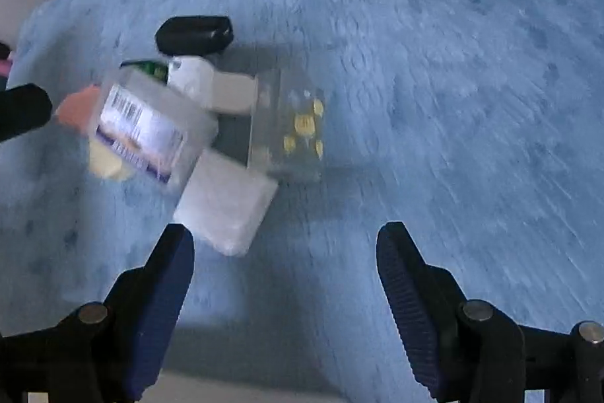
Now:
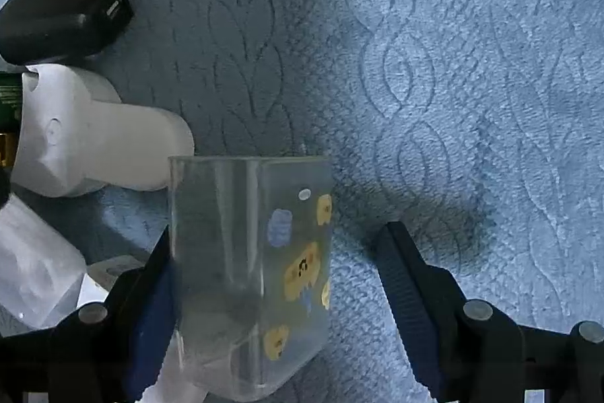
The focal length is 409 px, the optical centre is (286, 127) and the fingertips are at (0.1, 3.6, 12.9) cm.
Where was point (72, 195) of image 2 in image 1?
[206, 115]
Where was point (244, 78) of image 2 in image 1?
[288, 66]
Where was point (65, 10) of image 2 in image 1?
[203, 29]
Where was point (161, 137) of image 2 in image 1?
[250, 86]
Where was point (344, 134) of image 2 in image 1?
[334, 86]
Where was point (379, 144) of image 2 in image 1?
[350, 90]
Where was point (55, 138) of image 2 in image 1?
[190, 91]
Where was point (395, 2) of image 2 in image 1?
[359, 29]
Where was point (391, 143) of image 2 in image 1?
[355, 89]
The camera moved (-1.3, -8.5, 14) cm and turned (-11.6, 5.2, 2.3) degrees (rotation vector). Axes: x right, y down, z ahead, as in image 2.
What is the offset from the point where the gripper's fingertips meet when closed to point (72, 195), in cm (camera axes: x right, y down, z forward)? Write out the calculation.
Match in image 1: (206, 115)
Lens distortion: significant, but it mostly cancels in the depth
Without the rotation = (206, 115) rotated by (11.6, -5.2, -2.3) degrees = (162, 33)
Disparity in y = 33 - 195 = -162 px
Pixels from centre = 33 - 127 = -94 px
Depth = (focal length · move down - pixels from centre · move ahead) / disparity = (409 · (-8.5) - (-94) · 14) / (-162) = (-3476.5 - (-1316)) / (-162) = -2160.5 / (-162) = 13.3 cm
Right of the camera ≈ -7.8 cm
Down from the camera ≈ 2.5 cm
From the fingertips = (right, down, depth) - fingertips = (-7.8, 2.5, 13.3) - (0.1, 3.6, 12.9) = (-7.9, -1.1, 0.4) cm
Would the fingertips close on that exact spot? no
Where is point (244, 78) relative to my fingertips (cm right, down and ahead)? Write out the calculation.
Match in image 1: (288, 66)
Lens distortion: small
Without the rotation = (288, 66) rotated by (11.6, -5.2, -2.3) degrees = (245, -22)
Disparity in y = -22 - 78 = -100 px
Pixels from centre = -22 - 127 = -149 px
Depth = (focal length · move down - pixels from centre · move ahead) / disparity = (409 · (-8.5) - (-149) · 14) / (-100) = (-3476.5 - (-2086)) / (-100) = -1390.5 / (-100) = 13.9 cm
Right of the camera = (x - centre x) · depth / focal length = (244 - 286) · 13.9 / 409 = -1.4 cm
Down from the camera = (y - centre y) · depth / focal length = (78 - 127) · 13.9 / 409 = -1.7 cm
From the fingertips = (right, down, depth) - fingertips = (-1.4, -1.7, 13.9) - (0.1, 3.6, 12.9) = (-1.5, -5.3, 1.0) cm
Would the fingertips close on that exact spot? no
